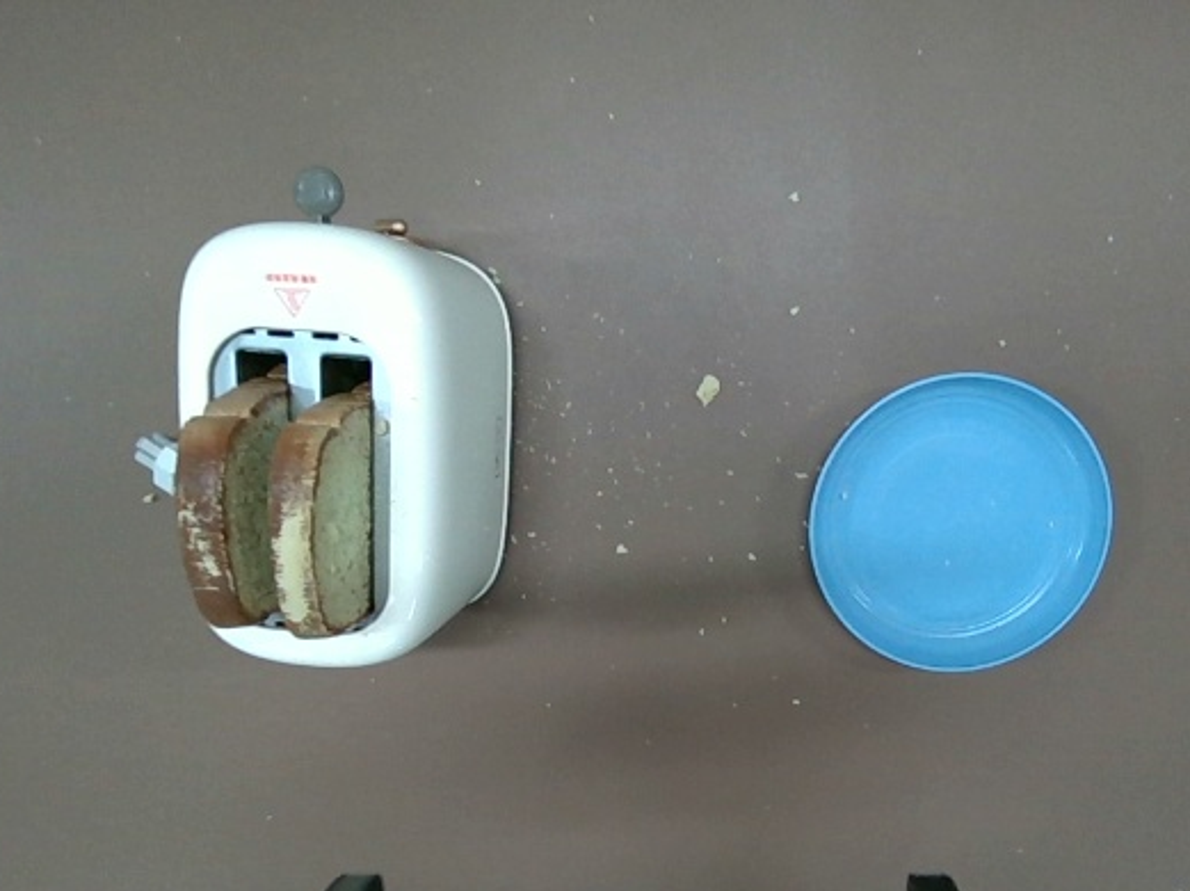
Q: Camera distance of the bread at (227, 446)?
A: 369 millimetres
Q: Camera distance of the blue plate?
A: 593 millimetres
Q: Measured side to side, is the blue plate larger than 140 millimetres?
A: Yes
